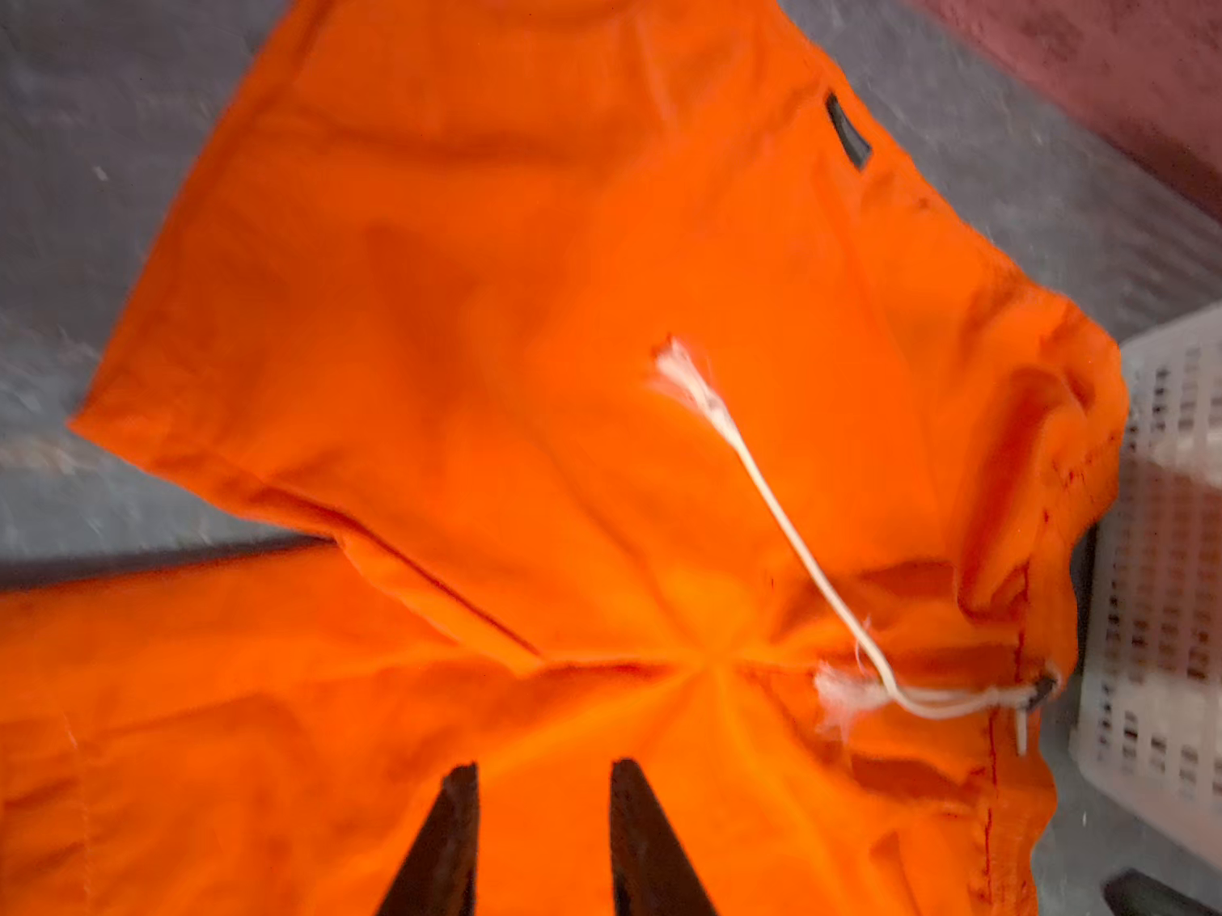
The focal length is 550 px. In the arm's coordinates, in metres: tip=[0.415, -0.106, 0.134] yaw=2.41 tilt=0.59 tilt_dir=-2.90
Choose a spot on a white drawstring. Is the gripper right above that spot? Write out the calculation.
White drawstring: pixel (935, 705)
Going straight down, the gripper lands at: (425, 628)
Error right in the picture ~ 0.274 m
Error up in the picture ~ -0.062 m
Picture right, in the arm's axes = (cos(yaw), sin(yaw)) = (cos(2.41), sin(2.41)) = (-0.744, 0.668)
Picture up, in the arm's axes = (-sin(yaw), cos(yaw)) = (-0.668, -0.744)
Move = error right * picture right + error up * picture up = 0.274 * (-0.744, 0.668) + (-0.062) * (-0.668, -0.744) = (-0.162, 0.229) m
Target = tip + move = (0.415, -0.106) + (-0.162, 0.229) = (0.253, 0.123) m
Length of the move = sqrt((-0.162)**2 + 0.229**2) = 0.281 m
Lined up (within 0.02 m)? 0.281 >= 0.02, so no
